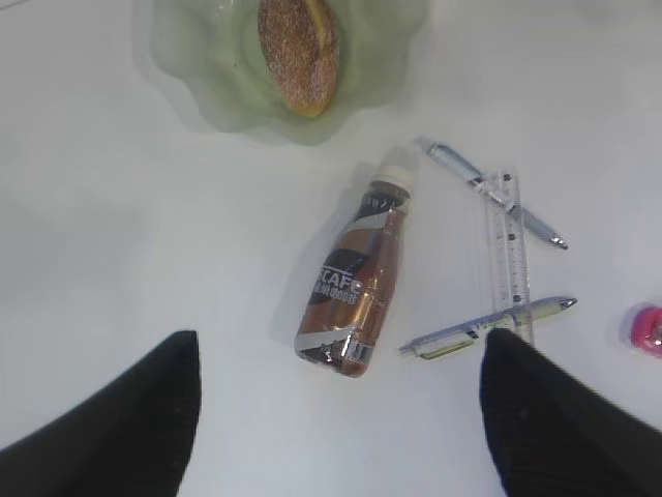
Which way should I slide the crop box to centre the pink sharpener @ (x=647, y=328), right or left? Right
Poking the bread @ (x=297, y=33) so it drifts toward the pen @ (x=432, y=346): right or left side, as the camera sees it? Left
Should a planner that only sees the right half of the picture be able to grasp the pen @ (x=432, y=346)? Yes
Ignoring the half of the frame that the pink sharpener @ (x=647, y=328) is missing from, which half remains to look at, right or left? Right
